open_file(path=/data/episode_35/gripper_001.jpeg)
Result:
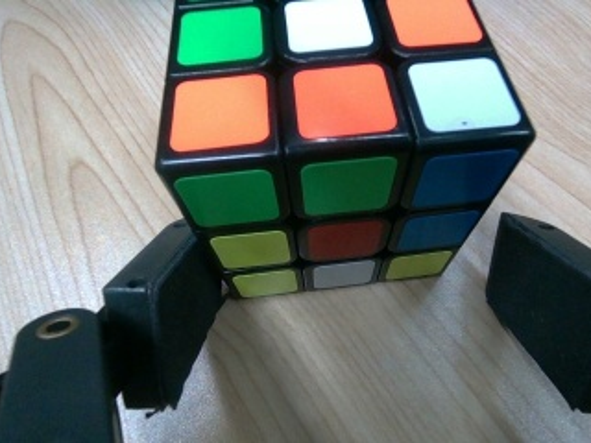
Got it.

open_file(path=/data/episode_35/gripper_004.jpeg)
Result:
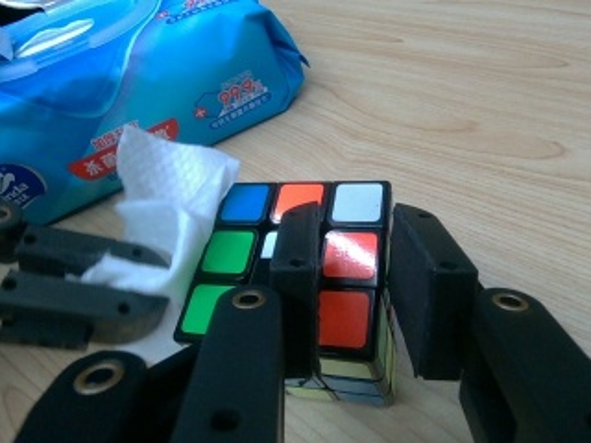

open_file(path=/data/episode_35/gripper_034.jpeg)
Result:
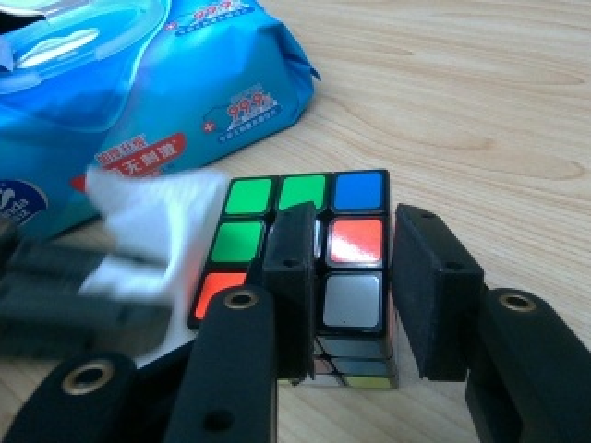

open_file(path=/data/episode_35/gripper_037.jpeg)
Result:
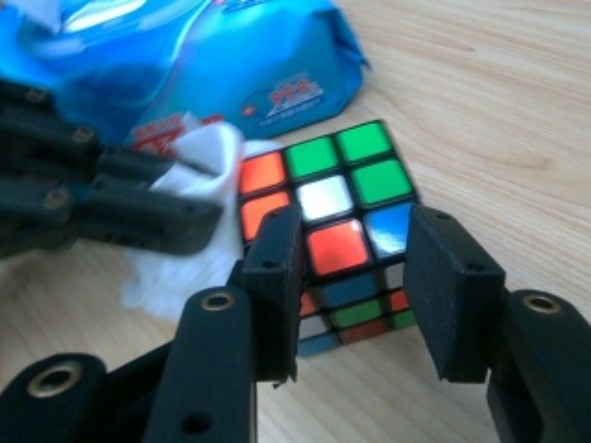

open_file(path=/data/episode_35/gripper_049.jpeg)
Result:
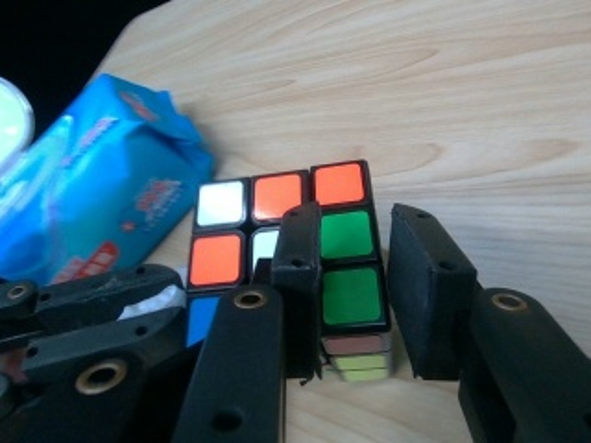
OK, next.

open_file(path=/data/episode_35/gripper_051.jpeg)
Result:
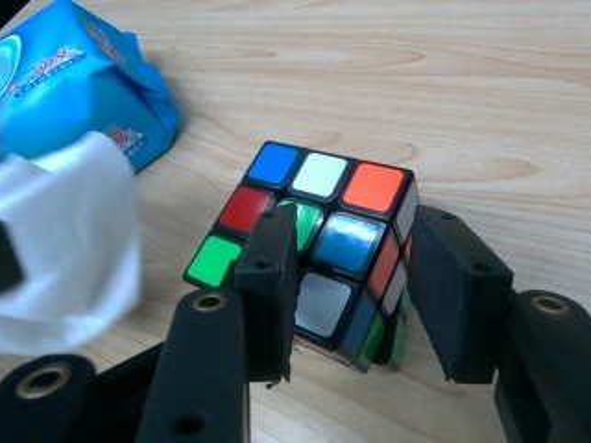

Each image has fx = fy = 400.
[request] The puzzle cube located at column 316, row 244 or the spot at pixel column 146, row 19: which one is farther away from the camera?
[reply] The spot at pixel column 146, row 19.
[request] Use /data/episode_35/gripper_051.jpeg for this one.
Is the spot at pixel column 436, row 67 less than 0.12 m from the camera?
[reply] Nope.
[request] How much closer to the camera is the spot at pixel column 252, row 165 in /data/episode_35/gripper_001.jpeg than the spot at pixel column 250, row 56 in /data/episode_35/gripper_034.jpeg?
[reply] 0.143 m.
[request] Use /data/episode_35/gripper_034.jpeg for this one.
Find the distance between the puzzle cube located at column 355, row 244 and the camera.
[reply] 0.096 m.
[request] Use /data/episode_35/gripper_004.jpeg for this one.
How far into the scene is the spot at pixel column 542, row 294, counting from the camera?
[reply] 0.144 m.
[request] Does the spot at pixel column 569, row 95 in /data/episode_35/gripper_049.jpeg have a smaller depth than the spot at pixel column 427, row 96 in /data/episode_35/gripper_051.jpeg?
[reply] Yep.
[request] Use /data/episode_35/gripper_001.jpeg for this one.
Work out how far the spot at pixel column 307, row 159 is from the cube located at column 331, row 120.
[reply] 0.006 m.
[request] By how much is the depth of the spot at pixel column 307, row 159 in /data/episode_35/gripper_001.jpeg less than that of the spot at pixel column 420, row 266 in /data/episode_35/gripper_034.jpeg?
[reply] 0.025 m.
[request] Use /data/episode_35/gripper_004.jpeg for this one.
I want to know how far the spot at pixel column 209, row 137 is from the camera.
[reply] 0.234 m.
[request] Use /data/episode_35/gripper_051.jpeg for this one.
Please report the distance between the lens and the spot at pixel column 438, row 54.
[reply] 0.210 m.
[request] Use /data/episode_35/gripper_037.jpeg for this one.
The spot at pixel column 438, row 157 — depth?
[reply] 0.194 m.
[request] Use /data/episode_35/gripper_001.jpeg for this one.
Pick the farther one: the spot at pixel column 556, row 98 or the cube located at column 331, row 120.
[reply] The spot at pixel column 556, row 98.
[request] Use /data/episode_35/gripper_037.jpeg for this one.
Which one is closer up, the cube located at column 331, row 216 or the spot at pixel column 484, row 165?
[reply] The cube located at column 331, row 216.
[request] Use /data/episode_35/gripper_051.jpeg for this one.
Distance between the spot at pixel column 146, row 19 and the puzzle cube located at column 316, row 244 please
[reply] 0.351 m.
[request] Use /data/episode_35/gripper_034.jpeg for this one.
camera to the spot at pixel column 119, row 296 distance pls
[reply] 0.103 m.
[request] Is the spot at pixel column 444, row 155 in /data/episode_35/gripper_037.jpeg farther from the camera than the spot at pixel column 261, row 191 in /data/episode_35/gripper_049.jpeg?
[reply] Yep.
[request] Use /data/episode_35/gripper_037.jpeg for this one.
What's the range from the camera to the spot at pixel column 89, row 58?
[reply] 0.182 m.
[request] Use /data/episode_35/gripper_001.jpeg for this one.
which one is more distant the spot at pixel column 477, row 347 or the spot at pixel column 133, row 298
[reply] The spot at pixel column 477, row 347.
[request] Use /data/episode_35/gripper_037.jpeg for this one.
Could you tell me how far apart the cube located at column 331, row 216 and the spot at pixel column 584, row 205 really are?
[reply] 0.126 m.
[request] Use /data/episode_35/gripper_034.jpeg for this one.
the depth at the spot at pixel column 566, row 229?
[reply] 0.159 m.
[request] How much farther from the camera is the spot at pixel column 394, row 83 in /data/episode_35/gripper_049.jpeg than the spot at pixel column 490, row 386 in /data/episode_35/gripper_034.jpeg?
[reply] 0.144 m.
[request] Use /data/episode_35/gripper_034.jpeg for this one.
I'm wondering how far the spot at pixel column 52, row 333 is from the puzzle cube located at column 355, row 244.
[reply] 0.074 m.
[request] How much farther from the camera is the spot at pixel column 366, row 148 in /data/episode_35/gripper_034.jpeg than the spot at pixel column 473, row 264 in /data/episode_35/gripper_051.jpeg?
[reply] 0.145 m.
